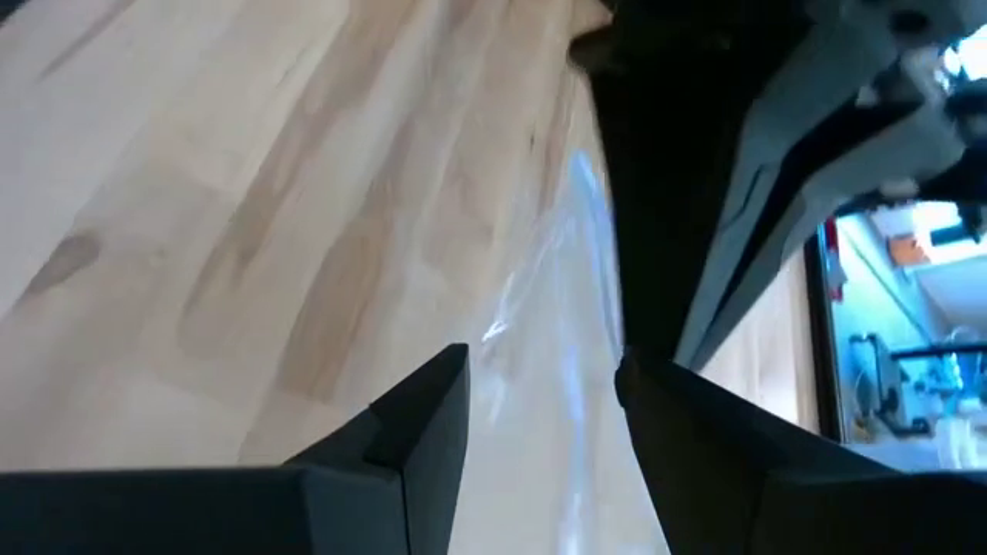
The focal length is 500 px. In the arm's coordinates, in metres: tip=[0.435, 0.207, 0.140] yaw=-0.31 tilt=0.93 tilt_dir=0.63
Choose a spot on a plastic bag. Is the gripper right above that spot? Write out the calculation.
Plastic bag: at (552, 494)
Where the gripper would land: (317, 409)
Offset right in the image ≈ 0.146 m
Offset up in the image ≈ -0.040 m
Image right, in the arm's axes = (cos(yaw), sin(yaw)) = (cos(-0.31), sin(-0.31)) = (0.952, -0.305)
Image up, in the arm's axes = (-sin(yaw), cos(yaw)) = (0.305, 0.952)
Move = offset right × image right + offset up × image up = 0.146 × (0.952, -0.305) + (-0.040) × (0.305, 0.952) = (0.127, -0.083) m
Goal = tip + move = (0.435, 0.207) + (0.127, -0.083) = (0.562, 0.124) m
Distance to move = √(0.127² + (-0.083)²) = 0.152 m
Lined up (within 0.02 m)? 0.152 ≥ 0.02, so no
